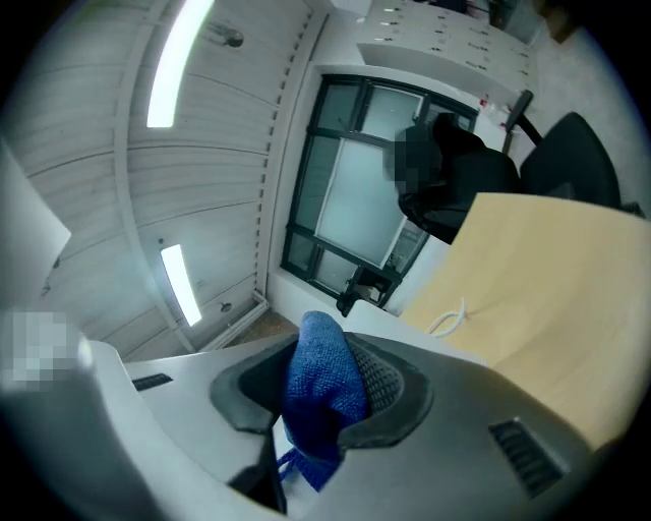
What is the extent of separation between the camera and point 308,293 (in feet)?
9.546

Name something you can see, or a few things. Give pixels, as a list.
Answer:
- cloth (322, 392)

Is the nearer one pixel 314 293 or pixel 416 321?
pixel 416 321

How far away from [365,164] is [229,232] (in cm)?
225.0

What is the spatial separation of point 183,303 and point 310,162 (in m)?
2.766

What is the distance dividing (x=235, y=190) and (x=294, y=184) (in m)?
1.015

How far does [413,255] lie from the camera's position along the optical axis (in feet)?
6.959

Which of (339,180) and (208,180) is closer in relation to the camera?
(208,180)

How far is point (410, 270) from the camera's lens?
6.982 feet

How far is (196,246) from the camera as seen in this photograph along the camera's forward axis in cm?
169.1

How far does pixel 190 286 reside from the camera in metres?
1.448

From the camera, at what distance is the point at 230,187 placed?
1.777 m

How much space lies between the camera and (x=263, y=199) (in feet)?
7.905

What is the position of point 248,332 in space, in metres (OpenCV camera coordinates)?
(-1.598, 1.594, 2.984)

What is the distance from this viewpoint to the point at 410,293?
7.039 feet

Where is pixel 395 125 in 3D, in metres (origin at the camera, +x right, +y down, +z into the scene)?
(0.965, -1.766, 1.549)

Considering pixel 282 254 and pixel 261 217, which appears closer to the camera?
pixel 261 217

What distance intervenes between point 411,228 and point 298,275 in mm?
2299
